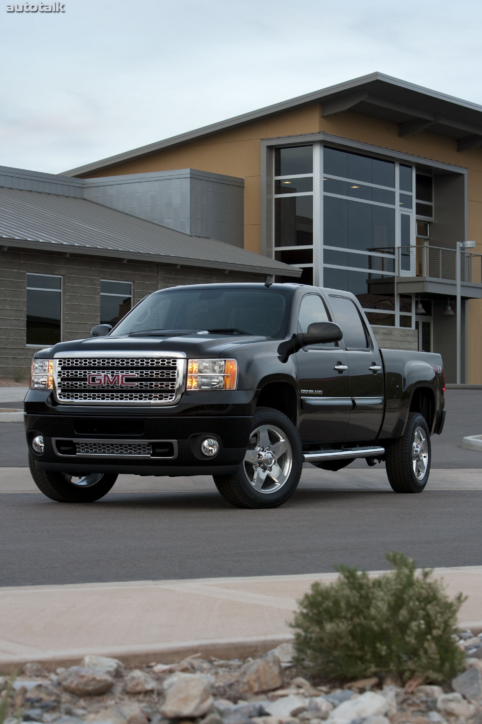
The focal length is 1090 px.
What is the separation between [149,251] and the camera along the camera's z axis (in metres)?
30.4

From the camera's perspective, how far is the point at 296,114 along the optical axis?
1478 inches

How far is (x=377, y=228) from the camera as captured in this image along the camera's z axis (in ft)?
130

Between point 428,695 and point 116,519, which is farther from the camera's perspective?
point 116,519

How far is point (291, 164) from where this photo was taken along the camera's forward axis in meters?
37.7

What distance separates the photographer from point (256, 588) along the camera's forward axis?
5555 millimetres

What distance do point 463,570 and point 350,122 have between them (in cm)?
3355

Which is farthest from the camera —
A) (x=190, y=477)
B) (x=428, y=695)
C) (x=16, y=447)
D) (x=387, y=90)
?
(x=387, y=90)

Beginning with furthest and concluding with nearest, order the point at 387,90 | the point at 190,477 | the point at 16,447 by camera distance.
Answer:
the point at 387,90 > the point at 16,447 > the point at 190,477

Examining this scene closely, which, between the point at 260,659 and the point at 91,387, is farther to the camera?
the point at 91,387

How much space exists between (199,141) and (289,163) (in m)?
4.42

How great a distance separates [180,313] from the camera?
10.8m

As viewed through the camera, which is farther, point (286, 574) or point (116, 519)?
point (116, 519)

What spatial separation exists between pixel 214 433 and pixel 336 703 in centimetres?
536

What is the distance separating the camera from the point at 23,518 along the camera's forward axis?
8930mm

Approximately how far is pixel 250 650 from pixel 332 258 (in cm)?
3345

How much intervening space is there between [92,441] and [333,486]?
14.5ft

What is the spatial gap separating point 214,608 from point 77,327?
82.3ft

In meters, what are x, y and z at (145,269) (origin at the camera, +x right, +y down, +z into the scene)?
(-2.72, -2.64, 30.98)

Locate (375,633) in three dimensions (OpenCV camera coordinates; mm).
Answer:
(489, 989, 3967)

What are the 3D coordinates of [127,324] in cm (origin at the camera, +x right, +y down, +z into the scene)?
(-114, -37, 1095)

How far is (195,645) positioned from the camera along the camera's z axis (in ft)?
14.1

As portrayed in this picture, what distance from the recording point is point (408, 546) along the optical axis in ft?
25.1
